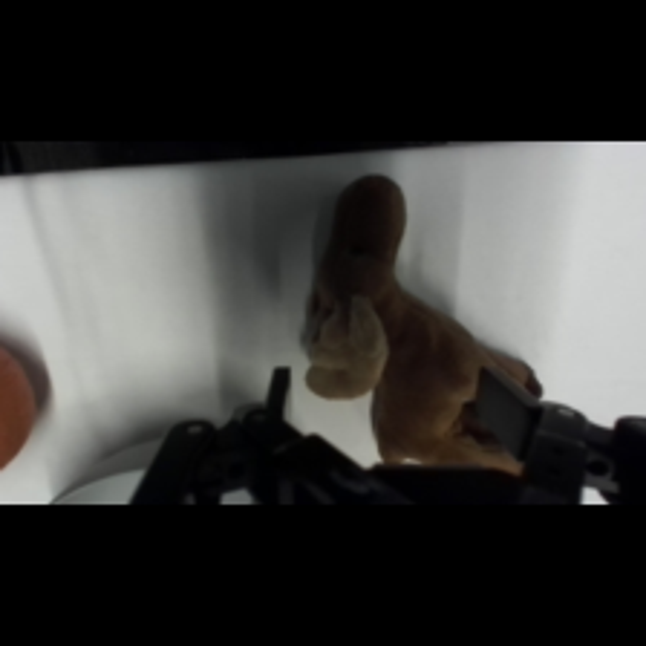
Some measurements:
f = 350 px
Between the surface at (295, 275) and the surface at (33, 356), how far is it? Measure in cm.
Answer:
16.0
Between the surface at (56, 399) and the surface at (514, 191), how far is it? Measure in cm.
Answer:
31.1
Between the surface at (454, 312) and the surface at (93, 474), how far is it? Measure in cm.
Answer:
23.2
Can you tell how far the surface at (240, 387) is from the camera? Measure in cm.
Answer:
22.7
Checking: how far is the surface at (454, 312) from my camera right now? Measure in cm.
Answer:
23.5
